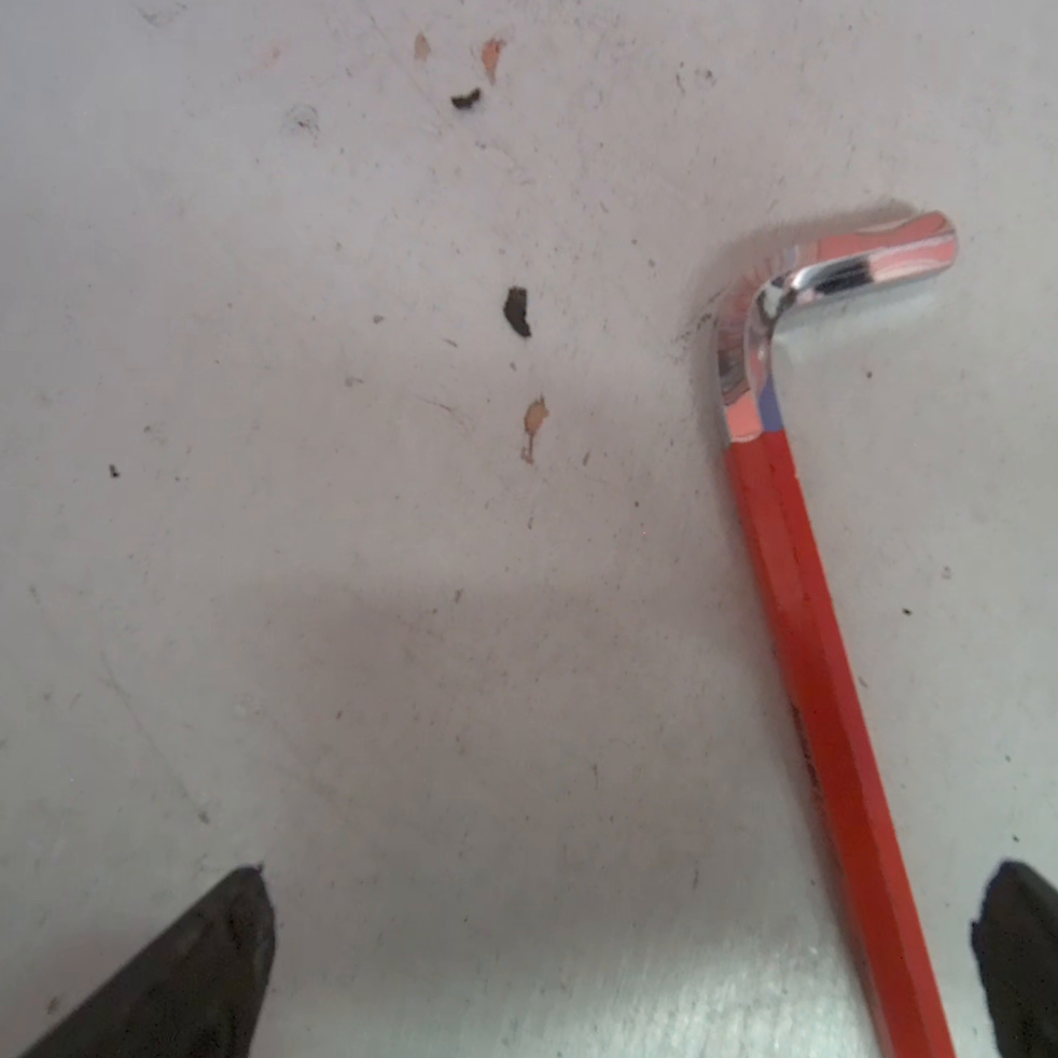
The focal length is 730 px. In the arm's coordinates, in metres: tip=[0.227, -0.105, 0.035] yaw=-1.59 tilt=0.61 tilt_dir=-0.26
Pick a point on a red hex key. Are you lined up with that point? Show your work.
Red hex key: at (809, 653)
Spot straight below the gripper: (585, 847)
Gap right in the picture: about 0.036 m
Gap up in the picture: about 0.031 m
Picture right, in the arm's axes = (cos(yaw), sin(yaw)) = (cos(-1.59), sin(-1.59)) = (-0.019, -1.000)
Picture up, in the arm's axes = (-sin(yaw), cos(yaw)) = (1.000, -0.019)
Move = gap right * picture right + gap up * picture up = 0.036 * (-0.019, -1.000) + 0.031 * (1.000, -0.019) = (0.030, -0.037) m
Target = tip + move = (0.227, -0.105) + (0.030, -0.037) = (0.257, -0.142) m
Distance to move = sqrt(0.030^2 + (-0.037)^2) = 0.048 m
Lined up (within 0.02 m)? 0.048 >= 0.02, so no
